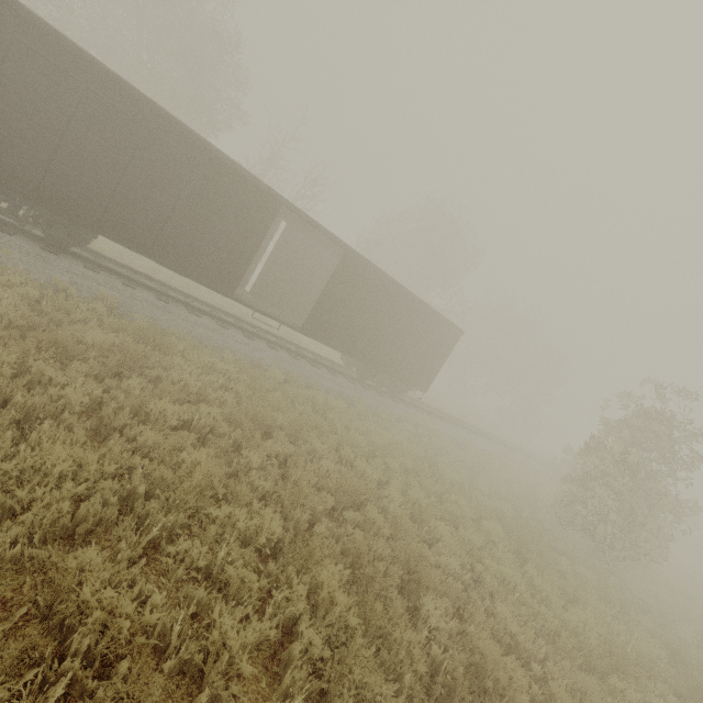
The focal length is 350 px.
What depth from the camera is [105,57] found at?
24094 mm

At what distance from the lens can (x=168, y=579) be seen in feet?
12.6

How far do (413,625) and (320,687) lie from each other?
2410mm

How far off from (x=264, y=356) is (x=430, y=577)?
9.00 metres

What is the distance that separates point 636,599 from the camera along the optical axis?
11273 millimetres

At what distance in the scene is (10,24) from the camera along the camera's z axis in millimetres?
7453

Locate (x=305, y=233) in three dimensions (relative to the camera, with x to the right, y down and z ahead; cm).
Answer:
(-197, -511, 1520)

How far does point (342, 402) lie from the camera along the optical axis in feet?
39.8

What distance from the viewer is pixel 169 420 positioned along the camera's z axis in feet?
19.3

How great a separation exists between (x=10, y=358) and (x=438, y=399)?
105 feet

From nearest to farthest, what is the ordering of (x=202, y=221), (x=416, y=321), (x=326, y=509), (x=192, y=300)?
(x=326, y=509), (x=202, y=221), (x=192, y=300), (x=416, y=321)

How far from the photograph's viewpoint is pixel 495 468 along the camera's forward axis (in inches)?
677

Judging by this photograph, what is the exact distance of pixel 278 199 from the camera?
11.0 metres

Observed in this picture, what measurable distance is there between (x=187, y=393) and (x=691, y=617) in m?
18.0

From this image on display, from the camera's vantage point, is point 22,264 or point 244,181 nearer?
point 22,264

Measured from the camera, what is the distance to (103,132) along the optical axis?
8742 mm

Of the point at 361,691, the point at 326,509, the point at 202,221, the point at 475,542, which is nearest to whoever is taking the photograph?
the point at 361,691

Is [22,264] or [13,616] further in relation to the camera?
[22,264]

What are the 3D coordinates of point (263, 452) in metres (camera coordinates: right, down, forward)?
(-1.67, 1.90, 6.65)

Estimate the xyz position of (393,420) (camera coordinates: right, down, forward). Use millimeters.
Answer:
(1889, 3067, 15703)

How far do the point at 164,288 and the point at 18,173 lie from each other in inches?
196

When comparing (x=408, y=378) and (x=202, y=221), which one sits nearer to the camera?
(x=202, y=221)
